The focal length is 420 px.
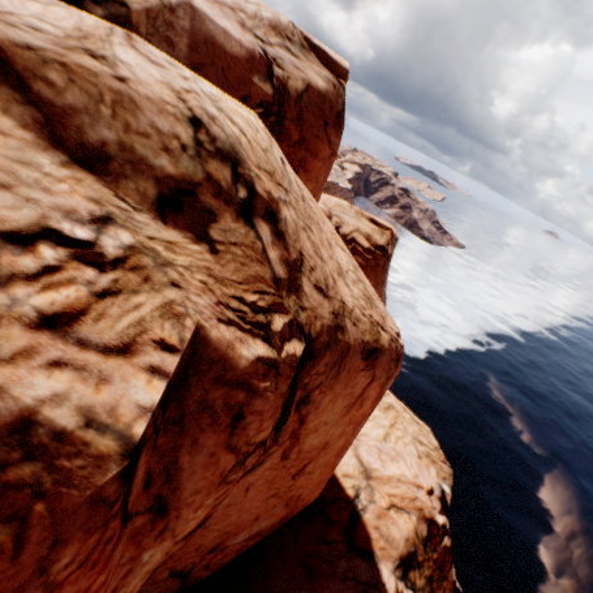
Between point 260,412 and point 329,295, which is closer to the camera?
point 260,412

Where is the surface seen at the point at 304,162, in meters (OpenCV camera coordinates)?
(0.27, -4.79, 15.03)

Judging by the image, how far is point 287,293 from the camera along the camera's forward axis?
25.6 feet

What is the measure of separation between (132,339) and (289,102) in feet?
38.1

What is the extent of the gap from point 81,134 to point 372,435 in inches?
662

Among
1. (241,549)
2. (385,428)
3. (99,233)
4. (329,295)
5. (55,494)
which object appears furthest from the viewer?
(385,428)

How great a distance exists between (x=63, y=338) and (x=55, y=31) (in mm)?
4542

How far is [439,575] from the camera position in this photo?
631 inches

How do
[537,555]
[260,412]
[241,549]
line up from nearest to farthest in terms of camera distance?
1. [260,412]
2. [241,549]
3. [537,555]

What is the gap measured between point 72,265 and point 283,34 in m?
13.8

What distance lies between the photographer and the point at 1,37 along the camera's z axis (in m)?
4.90

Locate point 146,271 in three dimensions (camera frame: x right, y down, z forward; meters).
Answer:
(-1.85, -0.30, 5.12)

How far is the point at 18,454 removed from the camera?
3.38m

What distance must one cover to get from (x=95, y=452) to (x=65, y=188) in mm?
3082

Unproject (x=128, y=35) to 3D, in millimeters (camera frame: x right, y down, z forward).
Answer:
(-2680, -4141, 6658)

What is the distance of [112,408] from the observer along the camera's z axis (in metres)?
3.98

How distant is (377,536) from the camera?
15383mm

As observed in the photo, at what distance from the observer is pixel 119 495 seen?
3.95 metres

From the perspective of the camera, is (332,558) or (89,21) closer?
(89,21)

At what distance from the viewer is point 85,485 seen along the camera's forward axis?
3.61 meters

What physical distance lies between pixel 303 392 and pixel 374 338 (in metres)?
3.45
